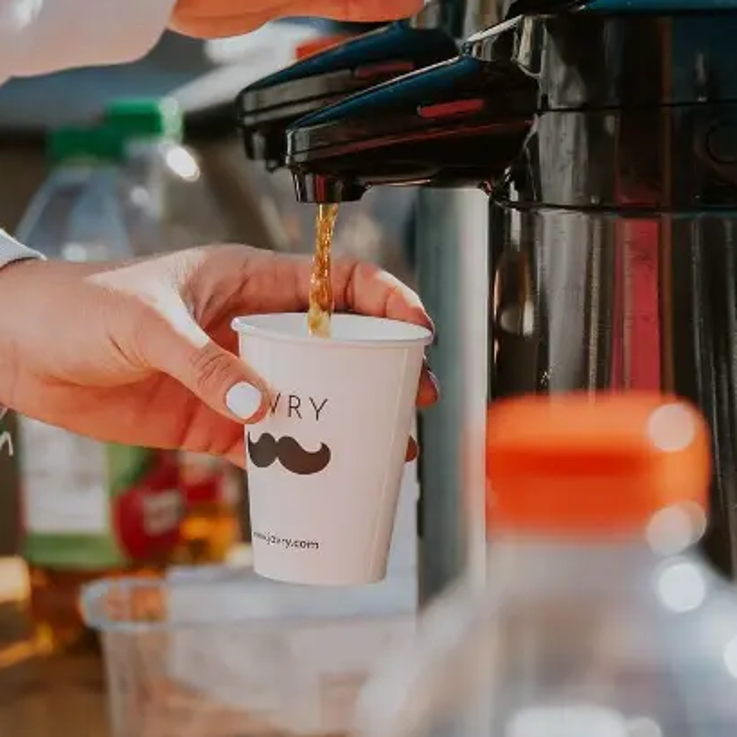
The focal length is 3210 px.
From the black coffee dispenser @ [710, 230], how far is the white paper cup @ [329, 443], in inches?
5.9
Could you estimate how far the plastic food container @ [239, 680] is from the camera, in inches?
54.0
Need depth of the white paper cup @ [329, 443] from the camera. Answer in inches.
43.9
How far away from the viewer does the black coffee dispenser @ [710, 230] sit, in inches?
42.4
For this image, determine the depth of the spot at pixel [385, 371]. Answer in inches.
43.6
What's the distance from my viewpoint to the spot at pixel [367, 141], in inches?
43.6
